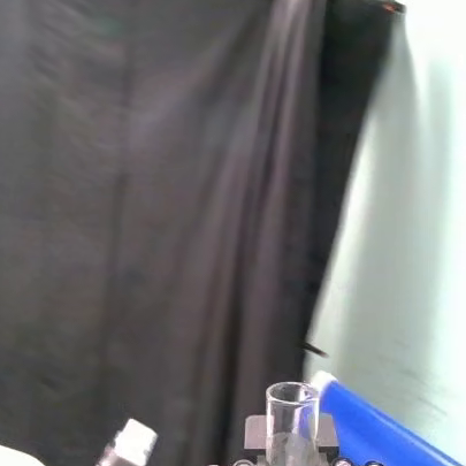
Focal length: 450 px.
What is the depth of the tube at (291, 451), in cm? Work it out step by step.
Actual size ≈ 1.6 cm
Opposite edges: (267, 451), (317, 451)
Size in pixels = 317 − 267 = 50 px
Depth = focal length × actual size ÷ size in pixels = 450 × 1.6 ÷ 50 = 14.4 cm
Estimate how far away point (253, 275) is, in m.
1.004
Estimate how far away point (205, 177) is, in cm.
126.5
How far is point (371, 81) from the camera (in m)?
1.311
